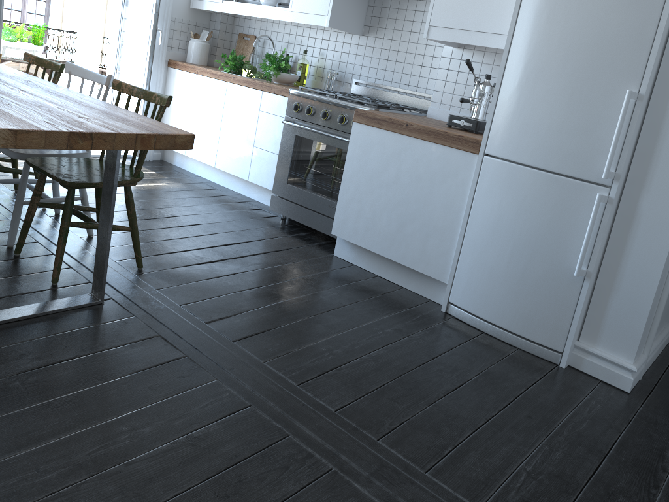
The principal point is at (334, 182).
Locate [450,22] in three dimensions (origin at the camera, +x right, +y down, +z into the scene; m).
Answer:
(0.64, -0.88, 3.16)

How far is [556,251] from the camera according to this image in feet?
8.19

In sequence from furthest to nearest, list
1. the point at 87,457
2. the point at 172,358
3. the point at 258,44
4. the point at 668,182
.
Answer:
the point at 258,44 > the point at 668,182 > the point at 172,358 > the point at 87,457

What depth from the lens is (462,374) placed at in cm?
228

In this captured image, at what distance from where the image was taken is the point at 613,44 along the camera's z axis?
2.33 meters

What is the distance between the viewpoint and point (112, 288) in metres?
2.43

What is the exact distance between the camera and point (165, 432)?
1.62 m

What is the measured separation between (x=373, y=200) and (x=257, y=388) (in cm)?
144

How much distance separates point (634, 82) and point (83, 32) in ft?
40.9

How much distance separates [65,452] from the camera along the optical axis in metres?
1.48

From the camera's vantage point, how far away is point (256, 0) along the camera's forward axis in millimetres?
4488

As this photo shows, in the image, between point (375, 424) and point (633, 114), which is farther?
point (633, 114)

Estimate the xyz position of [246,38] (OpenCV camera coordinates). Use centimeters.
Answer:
(-76, -124, 498)

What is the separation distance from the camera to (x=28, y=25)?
11.1m

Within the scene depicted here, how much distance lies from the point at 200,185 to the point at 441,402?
2.88 meters

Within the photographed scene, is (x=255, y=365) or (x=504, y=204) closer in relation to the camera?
(x=255, y=365)

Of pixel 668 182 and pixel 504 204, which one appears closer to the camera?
pixel 668 182

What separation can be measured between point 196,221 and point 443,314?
1.61m

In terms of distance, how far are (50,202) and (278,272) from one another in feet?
3.70

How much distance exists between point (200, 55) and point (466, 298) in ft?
10.4

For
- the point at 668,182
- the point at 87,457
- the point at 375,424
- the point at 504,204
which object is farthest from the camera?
the point at 504,204

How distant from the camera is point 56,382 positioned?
1752mm

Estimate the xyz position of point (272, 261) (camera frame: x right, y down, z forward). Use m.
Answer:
(-0.34, 0.43, 3.13)
